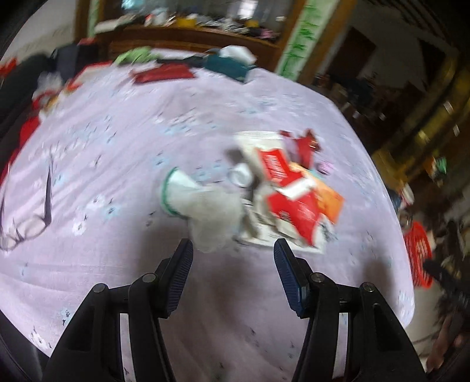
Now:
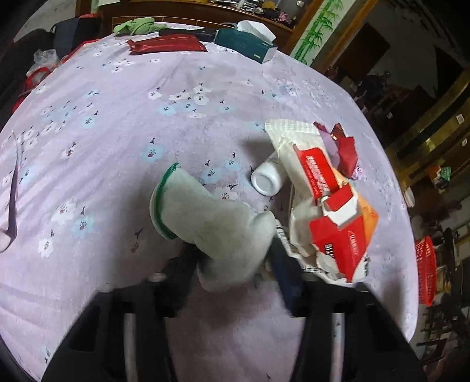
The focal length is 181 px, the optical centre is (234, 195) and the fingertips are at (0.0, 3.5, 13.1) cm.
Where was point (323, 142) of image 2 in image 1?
[284, 144]
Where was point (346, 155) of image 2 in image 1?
[304, 151]
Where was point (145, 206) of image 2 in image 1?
[156, 196]
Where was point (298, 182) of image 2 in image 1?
[260, 172]
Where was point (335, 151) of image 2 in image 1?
[296, 150]
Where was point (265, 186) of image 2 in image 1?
[241, 180]
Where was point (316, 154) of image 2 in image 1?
[276, 153]
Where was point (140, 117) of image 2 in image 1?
[149, 137]
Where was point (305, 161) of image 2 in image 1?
[265, 158]
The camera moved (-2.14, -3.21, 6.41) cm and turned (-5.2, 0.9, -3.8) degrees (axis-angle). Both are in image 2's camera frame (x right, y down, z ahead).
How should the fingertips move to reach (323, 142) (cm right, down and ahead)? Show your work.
Same point in image 1: (284, 144)
Lens distortion: too large to triangulate
Depth by eye ~ 16.2 cm
Right of the camera ~ 9.0 cm
Down from the camera ~ -5.4 cm
From the fingertips = (right, down, depth) - fingertips = (9.0, -5.4, 16.2) - (0.0, 3.5, 13.1) = (9.0, -8.9, 3.1) cm
Between the fingers? no
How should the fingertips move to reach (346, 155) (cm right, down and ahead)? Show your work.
Same point in image 1: (304, 151)
Lens distortion: too large to triangulate
Depth by eye ~ 16.2 cm
Right of the camera ~ 12.0 cm
Down from the camera ~ -4.3 cm
From the fingertips = (right, down, depth) - fingertips = (12.0, -4.3, 16.2) - (0.0, 3.5, 13.1) = (12.0, -7.8, 3.1) cm
Between the fingers? no
